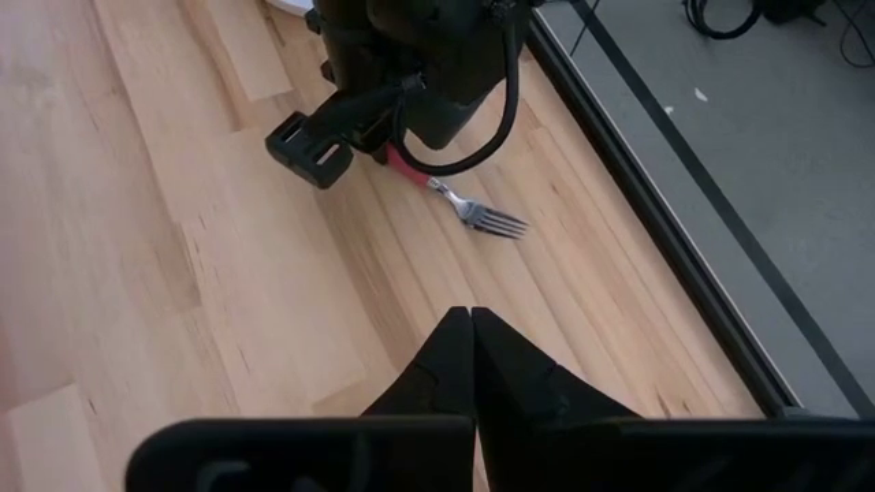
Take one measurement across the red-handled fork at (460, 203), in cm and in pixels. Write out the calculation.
Real span ≈ 13.7 cm
Opposite edges: (388, 161), (518, 237)
Span in pixels = sqrt((518 - 388)^2 + (237 - 161)^2) = 151 px
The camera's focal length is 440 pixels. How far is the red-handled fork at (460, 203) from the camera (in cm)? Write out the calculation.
Distance = focal length * real span / span in pixels = 440 * 13.7 / 151 = 39.9 cm
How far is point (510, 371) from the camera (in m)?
0.073
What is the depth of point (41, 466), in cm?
28.7
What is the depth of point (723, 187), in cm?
154.7
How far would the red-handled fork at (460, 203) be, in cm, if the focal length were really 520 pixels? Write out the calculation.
Distance = focal length * real span / span in pixels = 520 * 13.7 / 151 = 47.2 cm
